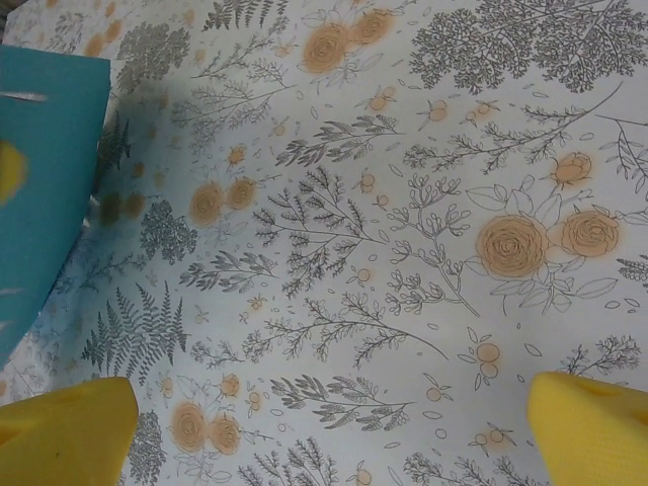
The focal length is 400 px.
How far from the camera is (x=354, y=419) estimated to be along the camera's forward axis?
0.266 meters

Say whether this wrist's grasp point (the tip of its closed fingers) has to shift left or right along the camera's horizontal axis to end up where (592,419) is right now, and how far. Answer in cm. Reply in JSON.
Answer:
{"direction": "right", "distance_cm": 4.9}

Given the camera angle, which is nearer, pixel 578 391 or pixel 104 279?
pixel 578 391

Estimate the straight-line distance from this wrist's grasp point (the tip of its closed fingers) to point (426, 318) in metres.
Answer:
0.174

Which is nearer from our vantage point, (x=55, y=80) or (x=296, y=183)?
(x=55, y=80)

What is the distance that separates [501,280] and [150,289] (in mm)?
315

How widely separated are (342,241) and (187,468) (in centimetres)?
23.1

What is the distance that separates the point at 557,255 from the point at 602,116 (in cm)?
8.5

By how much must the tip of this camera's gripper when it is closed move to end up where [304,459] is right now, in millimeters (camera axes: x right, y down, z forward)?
(-17, 118, 186)

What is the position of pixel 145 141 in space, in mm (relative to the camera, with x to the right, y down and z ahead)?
(-197, -110, 427)

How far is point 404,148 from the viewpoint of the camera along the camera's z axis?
282 mm

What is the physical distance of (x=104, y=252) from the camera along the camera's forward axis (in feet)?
1.408

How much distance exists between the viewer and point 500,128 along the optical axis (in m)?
0.252

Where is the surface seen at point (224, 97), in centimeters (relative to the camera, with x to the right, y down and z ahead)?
(-9.9, -14.0, 37.9)

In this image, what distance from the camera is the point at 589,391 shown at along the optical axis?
0.260 ft

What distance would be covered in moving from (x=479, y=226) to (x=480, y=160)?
4.3 cm

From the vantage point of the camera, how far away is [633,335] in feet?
0.667

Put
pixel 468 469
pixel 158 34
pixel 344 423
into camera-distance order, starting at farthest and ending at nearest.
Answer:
pixel 158 34, pixel 344 423, pixel 468 469

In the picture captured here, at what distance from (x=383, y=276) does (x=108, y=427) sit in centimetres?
20.8

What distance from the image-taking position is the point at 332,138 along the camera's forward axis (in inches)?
12.30

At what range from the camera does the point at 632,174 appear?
0.215 metres

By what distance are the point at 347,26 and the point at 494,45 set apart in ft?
0.399

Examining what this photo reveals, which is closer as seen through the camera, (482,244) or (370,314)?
(482,244)

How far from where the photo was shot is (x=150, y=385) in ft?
1.191

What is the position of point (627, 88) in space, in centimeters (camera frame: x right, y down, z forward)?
(17.1, -8.8, 22.2)

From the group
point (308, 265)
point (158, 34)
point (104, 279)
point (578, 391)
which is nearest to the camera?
point (578, 391)

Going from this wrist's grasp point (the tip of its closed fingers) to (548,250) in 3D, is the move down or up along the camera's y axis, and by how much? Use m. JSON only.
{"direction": "up", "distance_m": 0.031}
